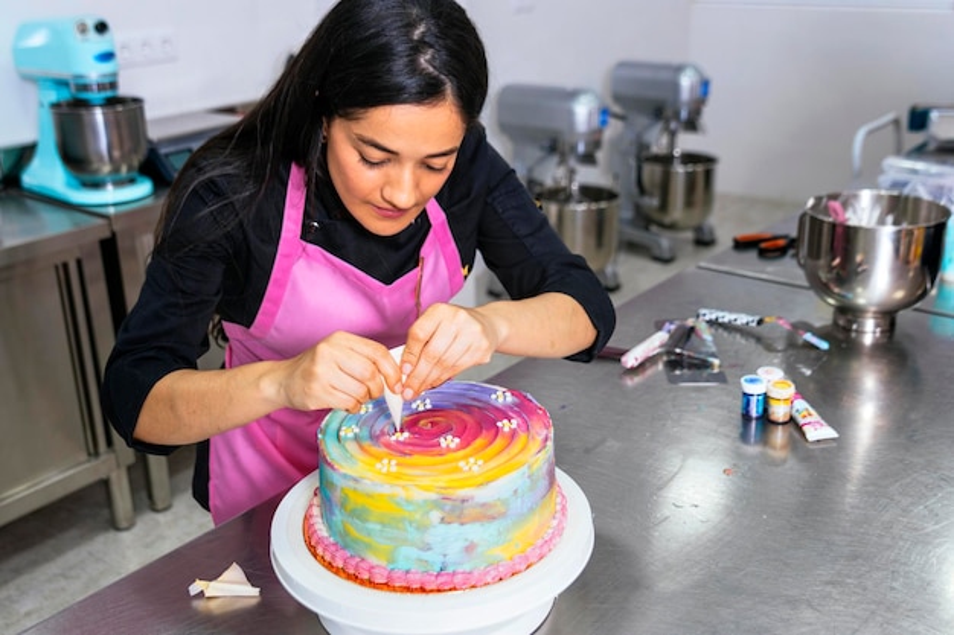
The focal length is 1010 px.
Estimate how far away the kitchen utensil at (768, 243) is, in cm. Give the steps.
Opposite edges: (732, 241), (794, 247)
True size ≈ 13.6 cm
Apparent size = √((794 - 732)² + (247 - 241)²) = 62 px
Distance from the camera = focal length × true size / apparent size = 1010 × 13.6 / 62 = 221.5 cm
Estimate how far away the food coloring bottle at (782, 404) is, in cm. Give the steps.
Opposite edges: (780, 378), (780, 424)
True size ≈ 6.5 cm
Apparent size = 424 - 378 = 46 px
Distance from the camera = focal length × true size / apparent size = 1010 × 6.5 / 46 = 142.7 cm
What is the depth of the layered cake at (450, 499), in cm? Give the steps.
Opposite edges: (306, 509), (565, 509)
True size ≈ 26.0 cm
Apparent size = 565 - 306 = 259 px
Distance from the camera = focal length × true size / apparent size = 1010 × 26.0 / 259 = 101.4 cm
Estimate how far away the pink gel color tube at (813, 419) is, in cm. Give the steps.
Opposite edges: (794, 395), (837, 438)
True size ≈ 8.6 cm
Apparent size = √((837 - 794)² + (438 - 395)²) = 61 px
Distance from the camera = focal length × true size / apparent size = 1010 × 8.6 / 61 = 142.4 cm
